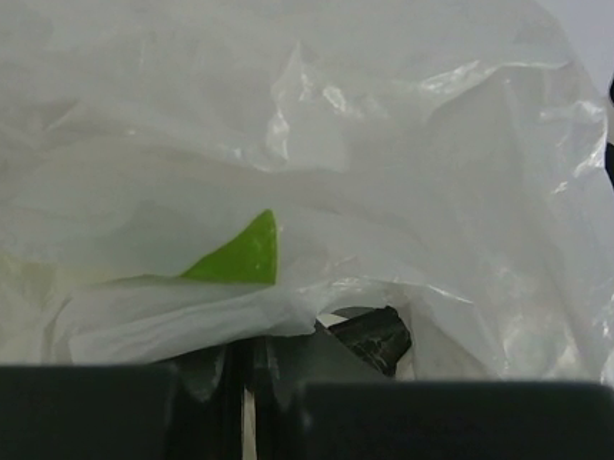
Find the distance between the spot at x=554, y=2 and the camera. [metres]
Roughly 0.469 metres

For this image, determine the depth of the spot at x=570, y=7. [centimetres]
Roughly 47.2 centimetres

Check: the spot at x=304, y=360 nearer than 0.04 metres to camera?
No

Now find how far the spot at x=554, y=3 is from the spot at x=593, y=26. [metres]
Roughly 0.043 metres

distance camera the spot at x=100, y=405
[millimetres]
Roughly 33 millimetres

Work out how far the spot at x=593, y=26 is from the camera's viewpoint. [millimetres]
Roughly 484 millimetres

